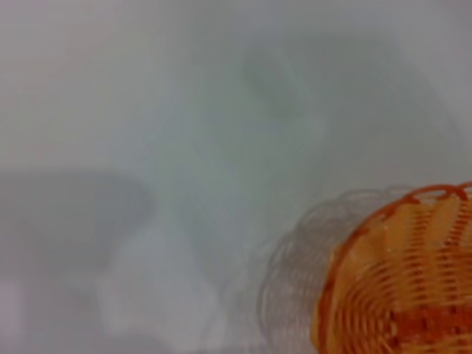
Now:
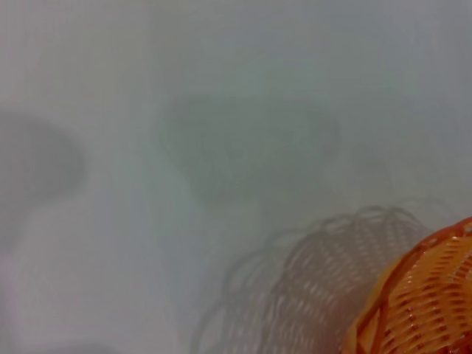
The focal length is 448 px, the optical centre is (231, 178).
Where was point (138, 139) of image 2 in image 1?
[289, 26]
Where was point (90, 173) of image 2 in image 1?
[272, 55]
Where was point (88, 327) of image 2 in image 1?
[304, 138]
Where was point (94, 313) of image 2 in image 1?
[304, 131]
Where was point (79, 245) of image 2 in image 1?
[282, 96]
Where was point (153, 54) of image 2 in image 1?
out of view
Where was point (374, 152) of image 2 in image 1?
out of view
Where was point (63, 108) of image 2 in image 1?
[243, 22]
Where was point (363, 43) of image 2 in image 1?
out of view
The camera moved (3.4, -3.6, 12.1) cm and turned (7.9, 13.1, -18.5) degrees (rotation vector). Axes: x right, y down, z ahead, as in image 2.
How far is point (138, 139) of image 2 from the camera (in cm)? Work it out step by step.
Same point in image 1: (289, 26)
Lens distortion: small
With the camera's turn undone = (289, 26) rotated by (-7.9, -13.1, 18.5) degrees = (221, 102)
Parallax in x = 221 - 138 = 83 px
Pixels from centre = 221 - 231 = -10 px
Depth = (focal length * move right - pixels from centre * move ahead) / parallax = (448 * 3.4 - (-10) * 12.1) / 83 = (1523.2 - (-121)) / 83 = 1644.2 / 83 = 19.8 cm
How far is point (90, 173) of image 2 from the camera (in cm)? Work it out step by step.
Same point in image 1: (272, 55)
Lens distortion: small
With the camera's turn undone = (272, 55) rotated by (-7.9, -13.1, 18.5) degrees = (197, 121)
Parallax in x = 197 - 90 = 107 px
Pixels from centre = 197 - 231 = -34 px
Depth = (focal length * move right - pixels from centre * move ahead) / parallax = (448 * 3.4 - (-34) * 12.1) / 107 = (1523.2 - (-411.4)) / 107 = 1934.6 / 107 = 18.1 cm
